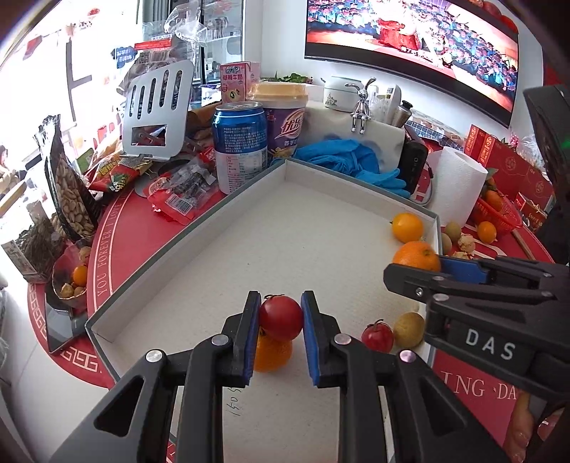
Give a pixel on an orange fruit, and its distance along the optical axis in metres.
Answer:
[273,354], 0.112 metres

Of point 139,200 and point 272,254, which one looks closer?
point 272,254

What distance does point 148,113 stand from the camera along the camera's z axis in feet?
0.731

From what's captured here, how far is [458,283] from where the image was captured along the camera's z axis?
0.260ft

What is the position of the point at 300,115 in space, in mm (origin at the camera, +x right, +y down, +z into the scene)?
(27, -162, 246)

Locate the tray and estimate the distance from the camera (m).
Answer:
[221,210], 0.202 m

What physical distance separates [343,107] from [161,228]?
0.280 metres

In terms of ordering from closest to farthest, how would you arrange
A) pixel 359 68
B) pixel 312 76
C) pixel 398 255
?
1. pixel 398 255
2. pixel 359 68
3. pixel 312 76

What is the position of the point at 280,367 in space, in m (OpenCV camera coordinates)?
(0.000, 0.082, 0.128)

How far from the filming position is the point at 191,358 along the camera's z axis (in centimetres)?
6.3

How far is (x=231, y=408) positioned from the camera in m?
0.106

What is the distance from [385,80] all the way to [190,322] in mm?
2012

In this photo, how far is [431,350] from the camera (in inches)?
4.07

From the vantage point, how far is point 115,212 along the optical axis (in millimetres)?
244

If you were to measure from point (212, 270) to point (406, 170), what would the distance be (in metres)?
0.290

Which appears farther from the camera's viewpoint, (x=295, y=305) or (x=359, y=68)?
(x=359, y=68)

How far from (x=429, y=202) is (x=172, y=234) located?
34.2cm

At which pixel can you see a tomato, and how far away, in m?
(281, 317), 0.105 m

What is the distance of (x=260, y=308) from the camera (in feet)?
0.363

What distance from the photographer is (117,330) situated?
0.128 m
